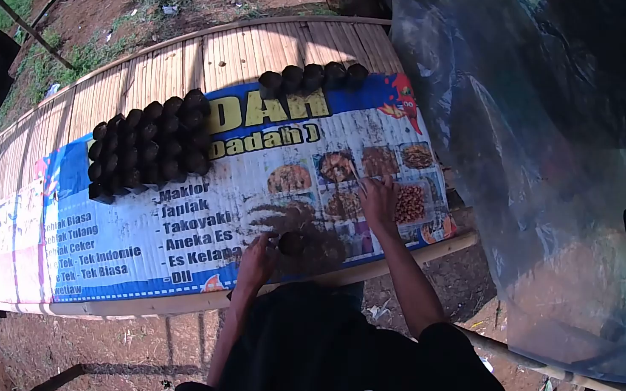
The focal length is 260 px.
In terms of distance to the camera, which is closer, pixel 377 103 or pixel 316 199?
pixel 316 199

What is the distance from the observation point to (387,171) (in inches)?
28.52

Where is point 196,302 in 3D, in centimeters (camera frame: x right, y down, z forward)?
(-30.6, 28.1, 59.6)

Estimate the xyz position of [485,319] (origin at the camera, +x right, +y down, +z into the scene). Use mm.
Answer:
(1403, 940, 1560)

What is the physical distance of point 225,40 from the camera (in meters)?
0.736

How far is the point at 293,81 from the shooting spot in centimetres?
67.0

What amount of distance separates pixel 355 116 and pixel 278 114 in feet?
0.737

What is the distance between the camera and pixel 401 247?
1.680 ft

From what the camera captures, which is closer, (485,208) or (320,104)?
(320,104)

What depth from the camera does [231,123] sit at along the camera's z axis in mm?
683

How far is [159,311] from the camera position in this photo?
576 mm

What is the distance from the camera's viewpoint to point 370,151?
726 mm

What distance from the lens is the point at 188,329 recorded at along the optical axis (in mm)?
1258

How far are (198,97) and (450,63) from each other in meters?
0.865

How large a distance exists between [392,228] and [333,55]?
0.585 meters

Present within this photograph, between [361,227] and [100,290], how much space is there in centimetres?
80.5

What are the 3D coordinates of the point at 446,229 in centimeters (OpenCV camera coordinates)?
(41.1, 9.6, 71.6)

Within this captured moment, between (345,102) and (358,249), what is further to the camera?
(345,102)

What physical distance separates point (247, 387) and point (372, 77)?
857 mm

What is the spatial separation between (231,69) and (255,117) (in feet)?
0.646

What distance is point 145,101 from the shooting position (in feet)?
2.180
